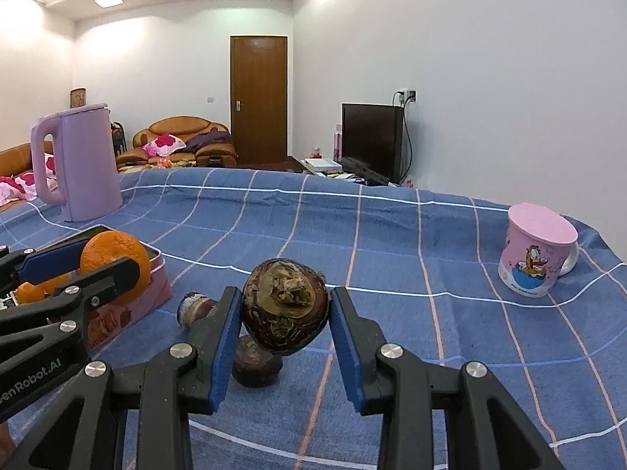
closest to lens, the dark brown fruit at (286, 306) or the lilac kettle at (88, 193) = the dark brown fruit
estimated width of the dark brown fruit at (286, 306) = 36 mm
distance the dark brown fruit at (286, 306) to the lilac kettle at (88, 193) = 512 mm
